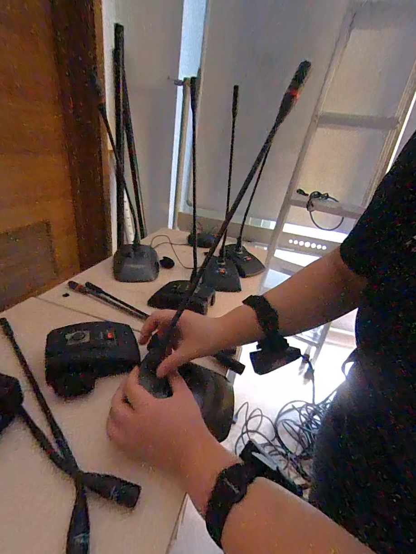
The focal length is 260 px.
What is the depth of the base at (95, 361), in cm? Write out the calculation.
Opposite edges: (44, 360), (140, 360)
Physical span ≈ 15.0 cm
Span in pixels = 140 - 44 = 96 px
Depth = focal length × physical span / span in pixels = 260 × 15.0 / 96 = 40.6 cm
